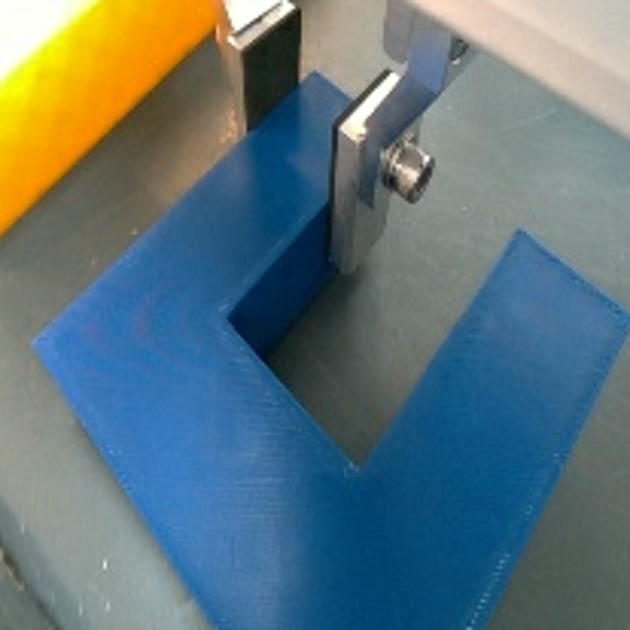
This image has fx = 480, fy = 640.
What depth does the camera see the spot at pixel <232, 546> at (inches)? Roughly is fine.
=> approximately 4 inches
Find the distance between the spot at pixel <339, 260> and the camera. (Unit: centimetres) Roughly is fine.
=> approximately 15 centimetres
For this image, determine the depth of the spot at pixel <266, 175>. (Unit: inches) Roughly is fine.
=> approximately 6 inches
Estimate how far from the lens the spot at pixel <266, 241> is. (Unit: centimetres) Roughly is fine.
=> approximately 13 centimetres
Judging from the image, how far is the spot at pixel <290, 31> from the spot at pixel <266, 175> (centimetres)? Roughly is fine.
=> approximately 3 centimetres
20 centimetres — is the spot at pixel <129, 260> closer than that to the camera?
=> yes
